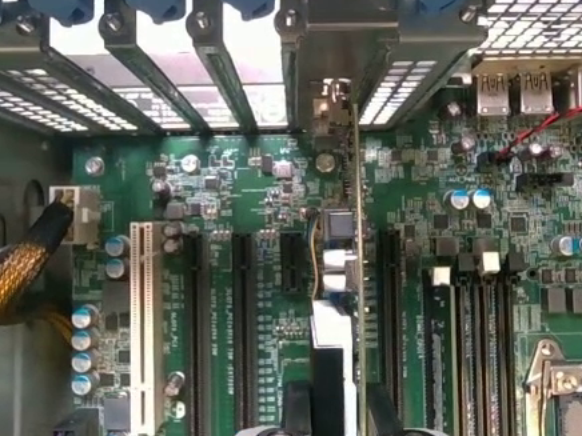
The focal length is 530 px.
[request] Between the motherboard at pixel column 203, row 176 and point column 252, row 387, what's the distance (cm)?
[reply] 9.3 cm
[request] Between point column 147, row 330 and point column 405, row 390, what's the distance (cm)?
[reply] 11.1 cm
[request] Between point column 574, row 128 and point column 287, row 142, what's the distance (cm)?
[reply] 12.5 cm
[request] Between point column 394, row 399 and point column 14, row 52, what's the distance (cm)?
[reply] 18.8 cm
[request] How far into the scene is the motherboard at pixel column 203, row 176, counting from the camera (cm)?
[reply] 22.8 cm
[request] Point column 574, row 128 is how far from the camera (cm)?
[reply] 22.5 cm
